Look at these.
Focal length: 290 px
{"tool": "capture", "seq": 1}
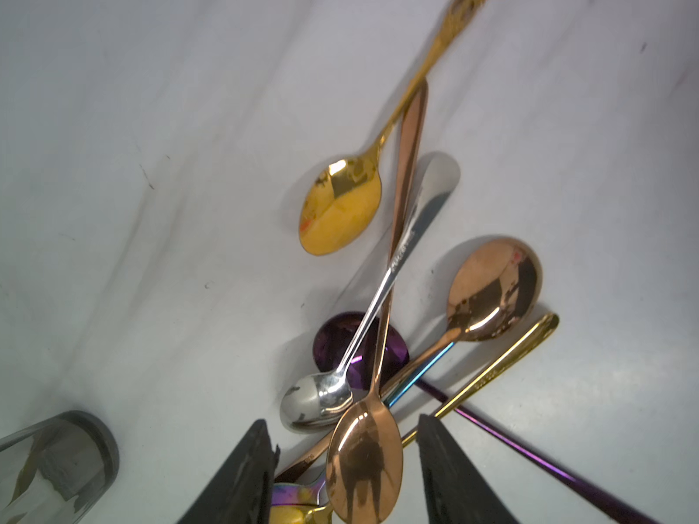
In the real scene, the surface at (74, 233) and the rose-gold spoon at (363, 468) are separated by 0.207 m, point to point.
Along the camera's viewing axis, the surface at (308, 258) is 0.159 m out.
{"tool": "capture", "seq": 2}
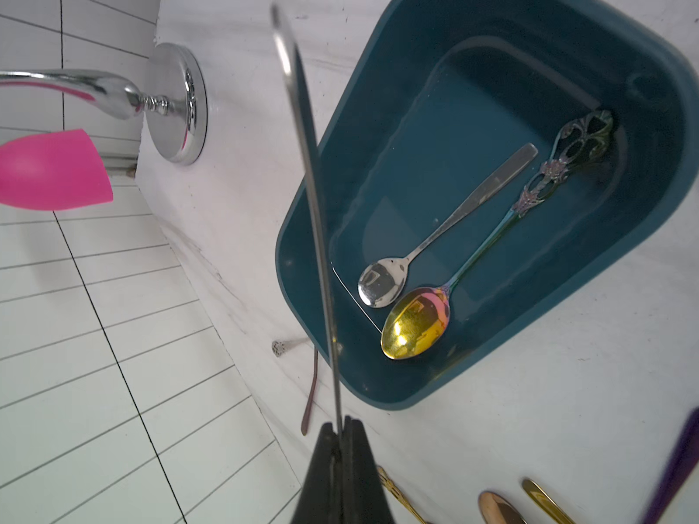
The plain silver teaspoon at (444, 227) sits 0.221 m from the camera.
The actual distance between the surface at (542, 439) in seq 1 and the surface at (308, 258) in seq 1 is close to 0.151 m.
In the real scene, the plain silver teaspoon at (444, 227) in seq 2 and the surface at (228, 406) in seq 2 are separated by 0.404 m, point to point.
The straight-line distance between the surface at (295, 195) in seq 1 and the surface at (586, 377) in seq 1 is 0.171 m.
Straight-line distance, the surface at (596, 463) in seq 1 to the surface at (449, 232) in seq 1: 0.135 m.
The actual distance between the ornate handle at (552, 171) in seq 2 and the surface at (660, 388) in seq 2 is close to 0.132 m.
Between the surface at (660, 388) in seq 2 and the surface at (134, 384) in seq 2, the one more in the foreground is the surface at (660, 388) in seq 2.
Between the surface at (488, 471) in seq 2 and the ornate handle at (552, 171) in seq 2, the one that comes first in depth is the ornate handle at (552, 171) in seq 2.
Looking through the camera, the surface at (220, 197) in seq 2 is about 0.389 m away.
